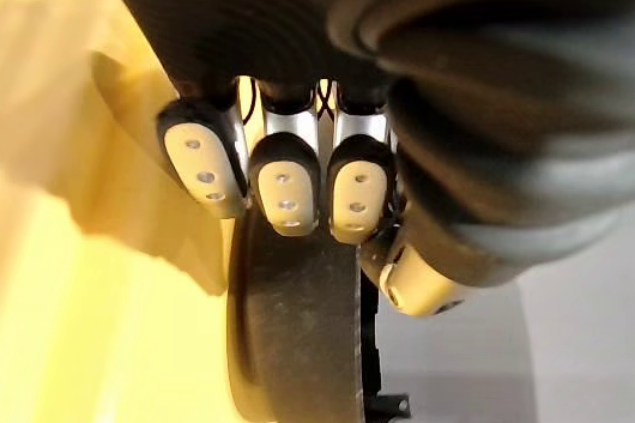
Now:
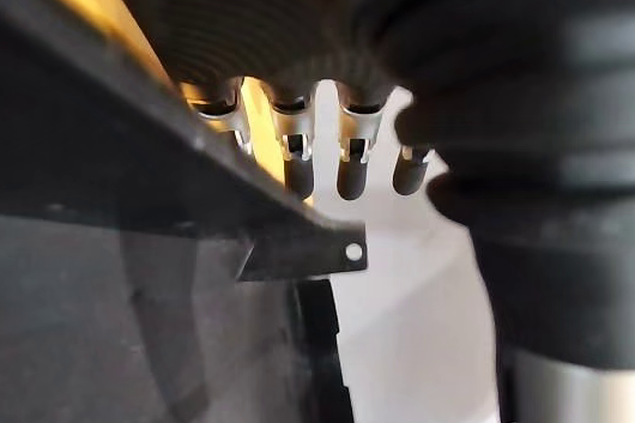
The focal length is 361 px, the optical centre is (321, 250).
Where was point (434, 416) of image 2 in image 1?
out of view
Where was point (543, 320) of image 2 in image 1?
on the gripper
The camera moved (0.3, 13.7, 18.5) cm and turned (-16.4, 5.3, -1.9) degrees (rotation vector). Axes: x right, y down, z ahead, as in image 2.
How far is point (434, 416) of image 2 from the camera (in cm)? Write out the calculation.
In image 1: out of view, so can't triangulate
Depth ≈ 55.9 cm
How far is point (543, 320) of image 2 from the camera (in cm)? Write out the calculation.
In image 1: it moves with the camera, so can't triangulate
Depth ≈ 4.9 cm
